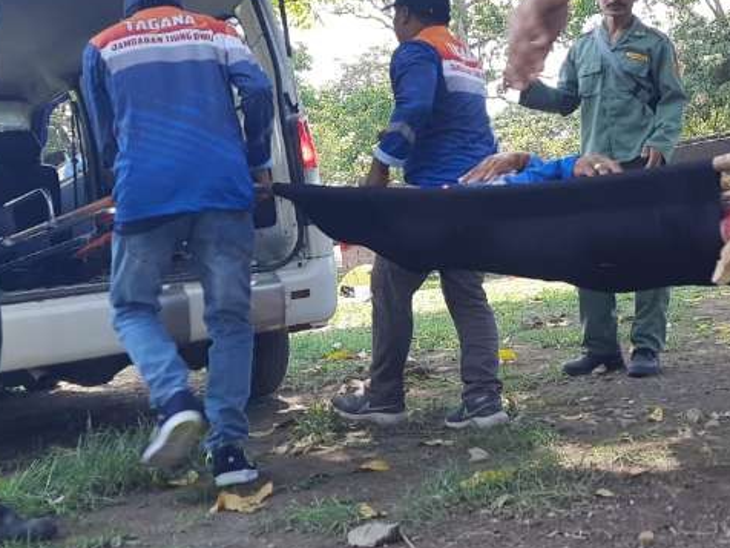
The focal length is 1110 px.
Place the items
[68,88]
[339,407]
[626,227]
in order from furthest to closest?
[68,88], [339,407], [626,227]

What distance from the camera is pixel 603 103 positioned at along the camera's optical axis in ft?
16.7

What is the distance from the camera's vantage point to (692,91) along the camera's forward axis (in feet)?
63.4

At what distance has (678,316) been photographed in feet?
23.8

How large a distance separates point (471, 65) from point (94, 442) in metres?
2.09

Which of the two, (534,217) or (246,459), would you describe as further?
(246,459)

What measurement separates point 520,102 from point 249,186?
109 centimetres

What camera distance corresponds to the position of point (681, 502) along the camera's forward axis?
3.02m

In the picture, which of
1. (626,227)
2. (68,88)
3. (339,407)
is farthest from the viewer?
(68,88)

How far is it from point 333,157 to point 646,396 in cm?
2023

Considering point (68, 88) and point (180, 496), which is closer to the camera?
point (180, 496)

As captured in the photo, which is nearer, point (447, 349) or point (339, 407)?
point (339, 407)

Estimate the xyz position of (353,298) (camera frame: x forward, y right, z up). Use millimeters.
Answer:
(12606, -109, -261)

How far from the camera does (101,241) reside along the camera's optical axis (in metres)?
4.80

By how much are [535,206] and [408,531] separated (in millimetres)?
954

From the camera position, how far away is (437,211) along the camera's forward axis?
3295mm

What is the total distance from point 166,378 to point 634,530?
5.13ft

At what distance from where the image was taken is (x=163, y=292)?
13.9ft

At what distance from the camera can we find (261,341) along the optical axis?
524cm

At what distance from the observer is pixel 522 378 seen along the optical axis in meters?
5.40

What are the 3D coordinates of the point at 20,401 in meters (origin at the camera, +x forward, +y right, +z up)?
(6.77, -1.96, -0.71)

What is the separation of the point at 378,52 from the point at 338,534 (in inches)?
1311

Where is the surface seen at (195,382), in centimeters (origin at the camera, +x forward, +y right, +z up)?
(666, -96, -61)
